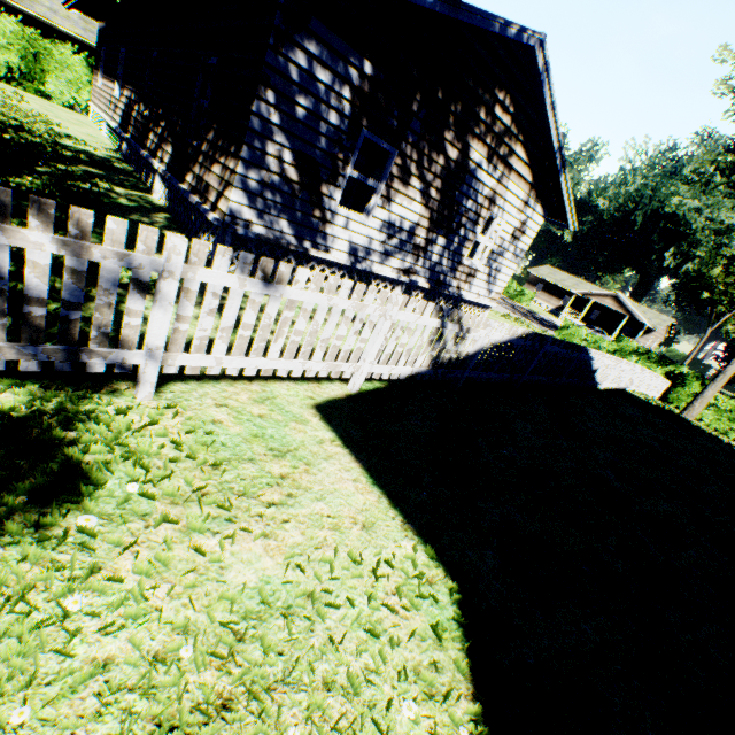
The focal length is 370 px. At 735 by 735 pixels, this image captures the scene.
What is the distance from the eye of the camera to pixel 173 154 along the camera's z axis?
28.8 feet

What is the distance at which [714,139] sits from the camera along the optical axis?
61.2m

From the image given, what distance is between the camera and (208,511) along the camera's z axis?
253 cm

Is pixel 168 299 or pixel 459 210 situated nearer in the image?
pixel 168 299

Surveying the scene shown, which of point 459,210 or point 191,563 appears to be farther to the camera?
point 459,210

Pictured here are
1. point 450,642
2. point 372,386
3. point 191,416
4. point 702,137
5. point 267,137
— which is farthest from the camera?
point 702,137

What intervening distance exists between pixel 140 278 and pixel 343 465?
7.57 ft

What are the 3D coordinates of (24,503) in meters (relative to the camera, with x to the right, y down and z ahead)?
(-1.92, 0.76, 2.06)

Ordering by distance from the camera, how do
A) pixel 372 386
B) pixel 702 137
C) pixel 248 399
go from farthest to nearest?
1. pixel 702 137
2. pixel 372 386
3. pixel 248 399

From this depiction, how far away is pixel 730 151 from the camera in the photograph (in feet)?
205

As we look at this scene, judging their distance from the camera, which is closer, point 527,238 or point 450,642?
point 450,642

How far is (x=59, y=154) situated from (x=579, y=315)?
63.8 m

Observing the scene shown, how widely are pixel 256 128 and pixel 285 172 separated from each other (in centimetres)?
83

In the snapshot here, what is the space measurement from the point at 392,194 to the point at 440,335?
4501 millimetres

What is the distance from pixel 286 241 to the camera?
7398 mm

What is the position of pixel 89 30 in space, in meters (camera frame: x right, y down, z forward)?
(-15.70, -19.00, 20.72)

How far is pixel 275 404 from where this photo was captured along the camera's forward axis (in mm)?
3932

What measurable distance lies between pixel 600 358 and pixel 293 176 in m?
10.0

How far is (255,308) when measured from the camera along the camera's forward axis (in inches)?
136

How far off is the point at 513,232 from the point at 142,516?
12.5m

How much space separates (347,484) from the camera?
3.30 meters

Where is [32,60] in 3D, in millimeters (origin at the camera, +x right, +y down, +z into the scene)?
(-16340, -14995, 17938)

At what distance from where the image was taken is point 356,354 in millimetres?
4637
